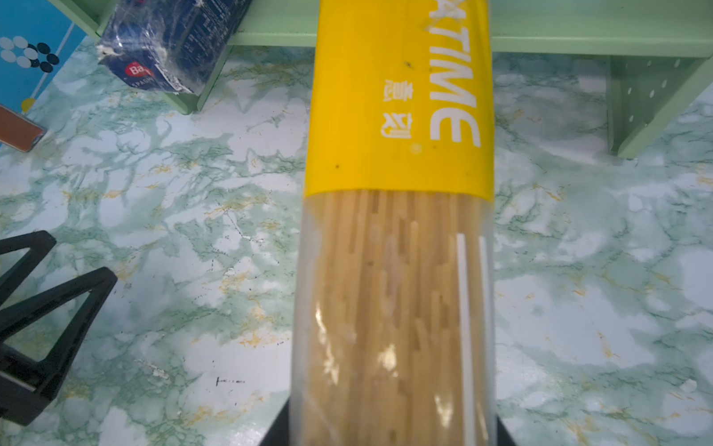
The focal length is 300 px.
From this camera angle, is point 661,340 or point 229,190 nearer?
point 661,340

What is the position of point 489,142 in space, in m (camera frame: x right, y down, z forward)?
(0.039, -0.022, 0.082)

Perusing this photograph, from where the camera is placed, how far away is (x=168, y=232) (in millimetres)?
361

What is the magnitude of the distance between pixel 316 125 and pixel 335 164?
0.054 feet

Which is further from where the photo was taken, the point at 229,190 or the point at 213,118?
the point at 213,118

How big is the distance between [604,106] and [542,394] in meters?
0.258

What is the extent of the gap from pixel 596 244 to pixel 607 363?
0.086 m

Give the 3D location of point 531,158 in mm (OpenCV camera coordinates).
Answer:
(170, -59, 274)

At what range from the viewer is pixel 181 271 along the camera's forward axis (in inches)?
13.33

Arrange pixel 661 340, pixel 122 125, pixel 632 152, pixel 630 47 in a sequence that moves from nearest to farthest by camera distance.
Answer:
1. pixel 630 47
2. pixel 661 340
3. pixel 632 152
4. pixel 122 125

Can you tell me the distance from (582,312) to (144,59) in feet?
1.192

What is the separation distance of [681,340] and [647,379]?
3.9 centimetres

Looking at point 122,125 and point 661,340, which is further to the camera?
point 122,125

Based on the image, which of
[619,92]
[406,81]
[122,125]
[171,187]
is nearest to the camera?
[406,81]

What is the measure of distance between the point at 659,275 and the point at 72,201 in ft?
2.096

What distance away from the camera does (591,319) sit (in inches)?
8.75

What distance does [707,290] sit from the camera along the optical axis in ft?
0.679

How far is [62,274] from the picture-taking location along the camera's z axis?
0.380 m

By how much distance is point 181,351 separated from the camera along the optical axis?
1.013 feet

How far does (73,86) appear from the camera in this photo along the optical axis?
1.664ft

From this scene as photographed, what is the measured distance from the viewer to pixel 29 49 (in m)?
0.562

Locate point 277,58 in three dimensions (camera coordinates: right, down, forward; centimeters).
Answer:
(-10.6, -21.4, 41.0)

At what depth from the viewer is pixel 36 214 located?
0.426 meters
